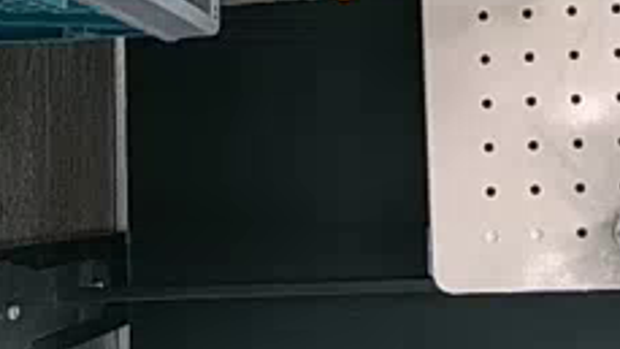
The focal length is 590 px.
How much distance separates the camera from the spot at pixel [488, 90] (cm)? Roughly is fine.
approximately 37 centimetres

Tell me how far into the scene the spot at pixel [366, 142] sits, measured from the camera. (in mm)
approximately 456 millimetres

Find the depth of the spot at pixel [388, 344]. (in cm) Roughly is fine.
approximately 45 centimetres

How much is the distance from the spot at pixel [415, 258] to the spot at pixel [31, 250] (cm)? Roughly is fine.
approximately 27 centimetres

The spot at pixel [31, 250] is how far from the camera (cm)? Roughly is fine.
approximately 46 centimetres

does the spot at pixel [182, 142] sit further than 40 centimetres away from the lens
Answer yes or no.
yes

